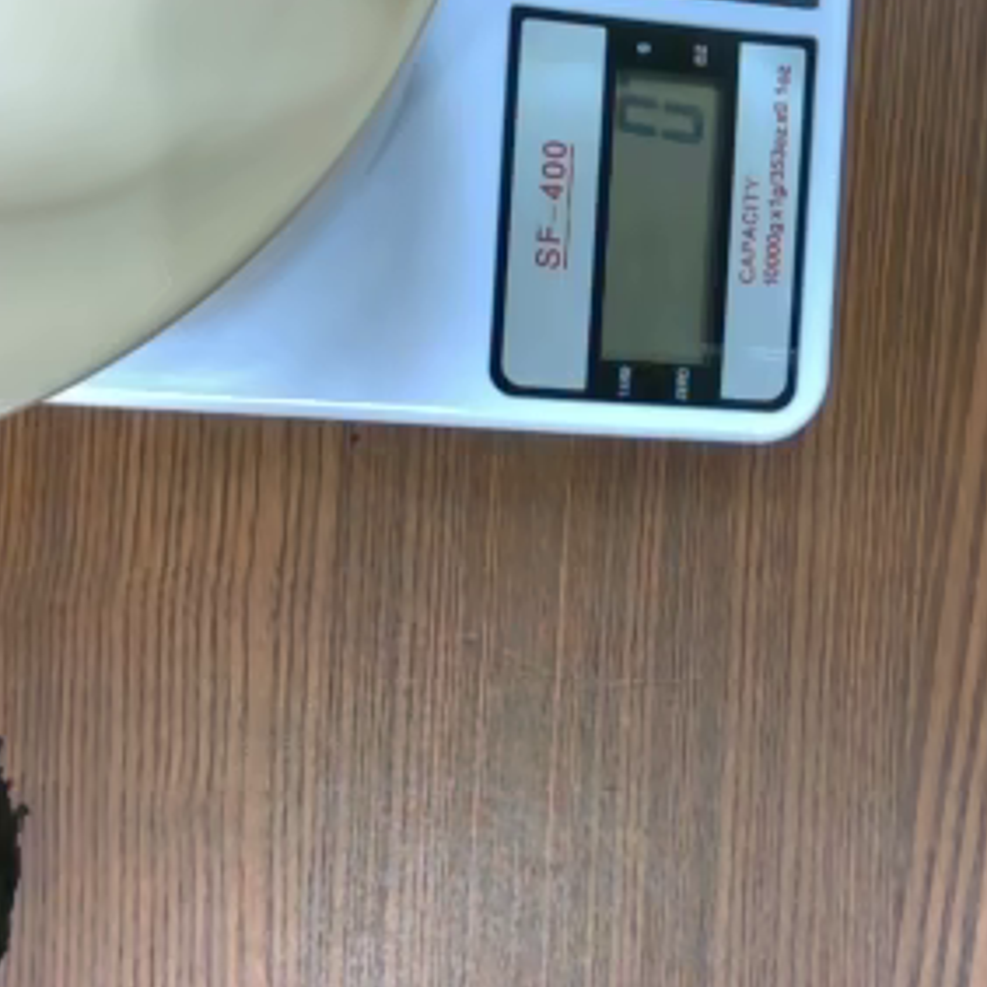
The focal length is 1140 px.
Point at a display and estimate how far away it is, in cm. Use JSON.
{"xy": [656, 302], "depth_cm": 20.3}
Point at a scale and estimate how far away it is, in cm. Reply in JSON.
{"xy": [547, 267], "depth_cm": 20.0}
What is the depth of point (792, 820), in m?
0.23
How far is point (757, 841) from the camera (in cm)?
22.5
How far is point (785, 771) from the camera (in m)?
0.23
